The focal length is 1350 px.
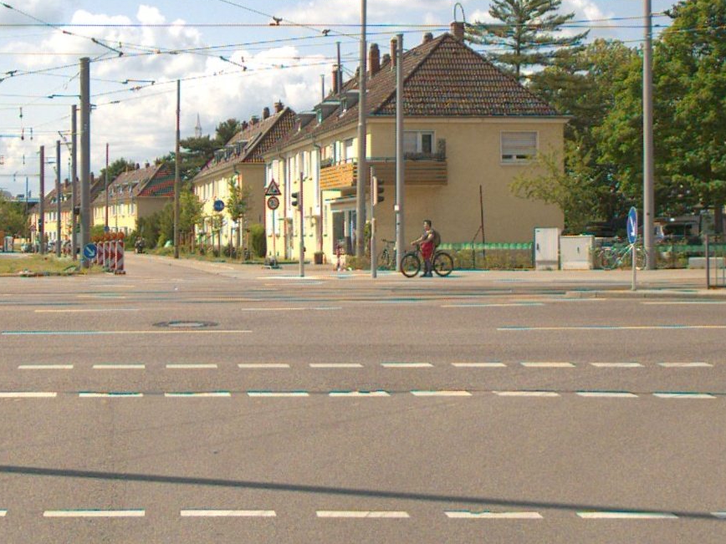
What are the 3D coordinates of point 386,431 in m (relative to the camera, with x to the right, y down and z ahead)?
(0.16, 1.06, 9.57)

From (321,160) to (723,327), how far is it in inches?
2103

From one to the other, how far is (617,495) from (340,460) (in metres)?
1.73

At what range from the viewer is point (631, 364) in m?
13.7

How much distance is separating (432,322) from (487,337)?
1.80 metres

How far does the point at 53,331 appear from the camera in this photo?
52.6 feet

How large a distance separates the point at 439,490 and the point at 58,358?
6716mm

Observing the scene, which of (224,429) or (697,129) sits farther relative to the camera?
(697,129)

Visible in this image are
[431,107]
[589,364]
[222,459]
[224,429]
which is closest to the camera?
[222,459]

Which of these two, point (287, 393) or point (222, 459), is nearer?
point (222, 459)

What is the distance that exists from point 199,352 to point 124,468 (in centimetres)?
598

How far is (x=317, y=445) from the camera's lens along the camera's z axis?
29.8 ft

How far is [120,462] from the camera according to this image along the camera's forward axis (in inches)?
323

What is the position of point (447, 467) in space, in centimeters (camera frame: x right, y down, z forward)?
(51, 114, 845)

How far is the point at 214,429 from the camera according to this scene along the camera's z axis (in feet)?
30.7

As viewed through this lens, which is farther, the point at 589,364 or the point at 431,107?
the point at 431,107

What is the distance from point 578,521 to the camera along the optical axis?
23.2 ft

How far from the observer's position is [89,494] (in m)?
7.39

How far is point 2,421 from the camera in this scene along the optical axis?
9615 millimetres

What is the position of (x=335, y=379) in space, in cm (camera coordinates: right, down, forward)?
(-25, 92, 1220)

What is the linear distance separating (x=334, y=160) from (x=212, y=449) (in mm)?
58565

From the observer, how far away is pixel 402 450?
8945 mm

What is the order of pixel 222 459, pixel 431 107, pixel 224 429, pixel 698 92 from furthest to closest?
pixel 431 107 → pixel 698 92 → pixel 224 429 → pixel 222 459
